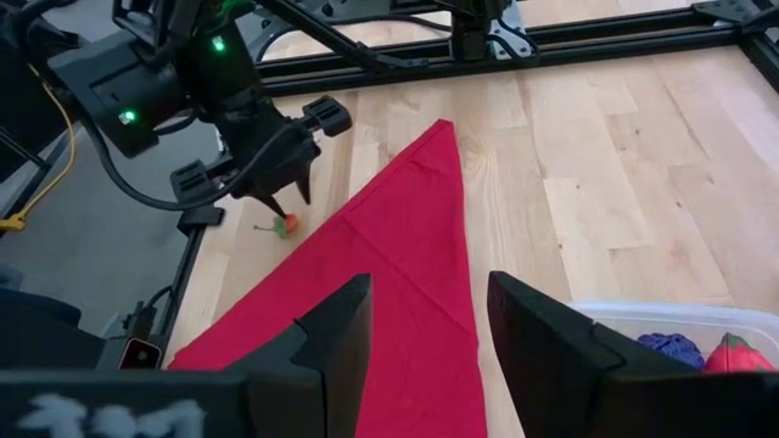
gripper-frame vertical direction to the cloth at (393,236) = Down.
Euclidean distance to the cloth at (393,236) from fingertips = 33.6 centimeters.
